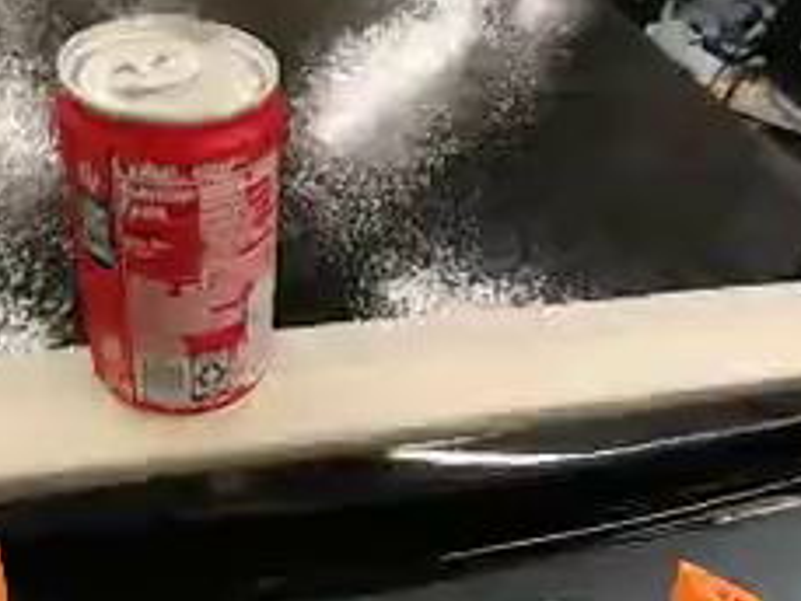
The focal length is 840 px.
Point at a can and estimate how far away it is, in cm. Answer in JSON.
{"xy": [169, 99], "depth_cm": 19.9}
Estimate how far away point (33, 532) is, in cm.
24.1
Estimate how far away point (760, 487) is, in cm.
29.7
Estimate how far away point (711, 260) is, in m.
0.359
